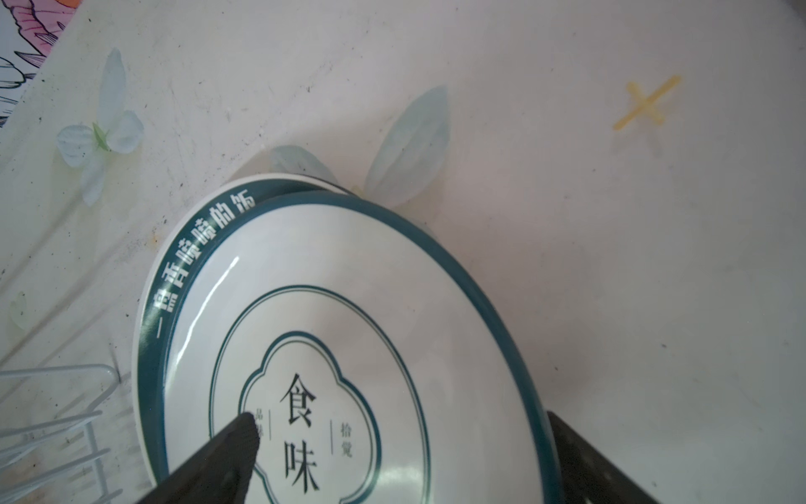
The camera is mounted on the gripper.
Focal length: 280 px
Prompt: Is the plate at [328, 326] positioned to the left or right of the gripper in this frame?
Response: The plate at [328, 326] is positioned to the gripper's left.

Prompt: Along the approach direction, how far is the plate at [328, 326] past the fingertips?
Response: Along where the gripper points, the separation between its tips and the plate at [328, 326] is 34 millimeters.

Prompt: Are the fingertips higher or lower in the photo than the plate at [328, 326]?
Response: The fingertips are lower in the photo.

